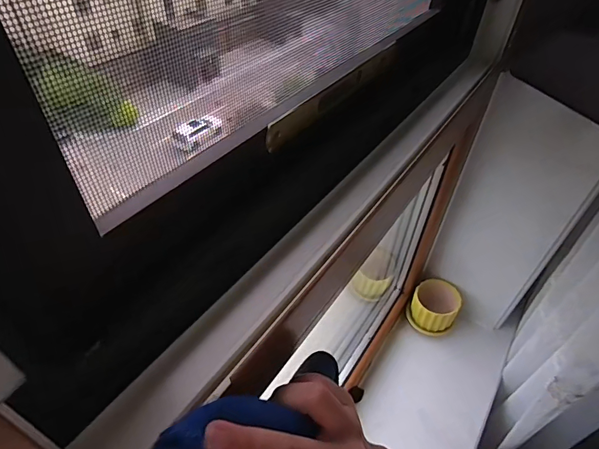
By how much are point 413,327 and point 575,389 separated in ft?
0.944

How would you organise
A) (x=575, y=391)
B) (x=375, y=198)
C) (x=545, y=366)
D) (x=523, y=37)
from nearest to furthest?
(x=375, y=198)
(x=523, y=37)
(x=575, y=391)
(x=545, y=366)

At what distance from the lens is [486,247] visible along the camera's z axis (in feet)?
2.387

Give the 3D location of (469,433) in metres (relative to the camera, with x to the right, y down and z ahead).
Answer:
(0.285, 0.349, 0.652)

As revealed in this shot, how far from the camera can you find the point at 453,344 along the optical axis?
0.737 m

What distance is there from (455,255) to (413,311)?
141mm

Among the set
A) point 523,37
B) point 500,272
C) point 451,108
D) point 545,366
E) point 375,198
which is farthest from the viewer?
point 500,272

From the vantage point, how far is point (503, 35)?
443mm

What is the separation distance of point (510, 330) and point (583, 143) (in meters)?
0.397

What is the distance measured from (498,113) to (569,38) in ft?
0.763

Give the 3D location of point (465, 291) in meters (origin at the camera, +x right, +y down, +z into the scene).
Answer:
(0.336, 0.136, 0.788)

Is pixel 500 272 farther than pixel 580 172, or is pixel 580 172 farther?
pixel 500 272

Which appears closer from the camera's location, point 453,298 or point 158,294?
point 158,294

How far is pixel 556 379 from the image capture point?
0.522 metres

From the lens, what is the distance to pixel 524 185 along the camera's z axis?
2.031 ft

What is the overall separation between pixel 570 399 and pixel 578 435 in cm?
22.3

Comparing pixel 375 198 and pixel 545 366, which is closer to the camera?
pixel 375 198

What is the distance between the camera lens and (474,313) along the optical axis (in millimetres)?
780

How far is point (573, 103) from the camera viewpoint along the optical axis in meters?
0.399

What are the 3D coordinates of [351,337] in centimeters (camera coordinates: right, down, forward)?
(9.6, 20.6, 72.0)

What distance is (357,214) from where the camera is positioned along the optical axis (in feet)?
0.933

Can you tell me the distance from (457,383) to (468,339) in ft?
0.283

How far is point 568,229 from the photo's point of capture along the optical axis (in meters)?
0.584
